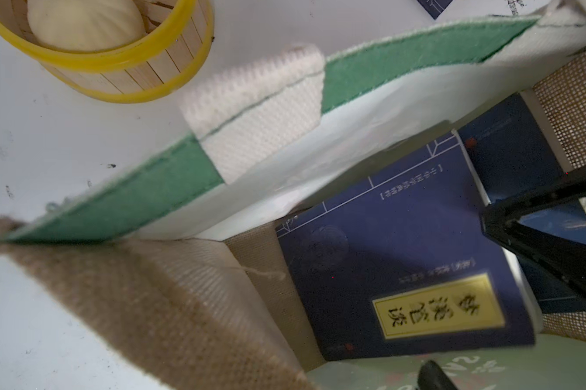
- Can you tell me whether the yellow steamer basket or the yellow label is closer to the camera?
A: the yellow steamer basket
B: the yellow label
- B
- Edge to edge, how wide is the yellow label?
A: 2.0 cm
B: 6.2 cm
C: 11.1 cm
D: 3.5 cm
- D
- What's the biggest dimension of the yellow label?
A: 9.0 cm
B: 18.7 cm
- A
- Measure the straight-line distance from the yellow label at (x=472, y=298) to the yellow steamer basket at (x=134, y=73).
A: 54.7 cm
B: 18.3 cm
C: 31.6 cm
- C
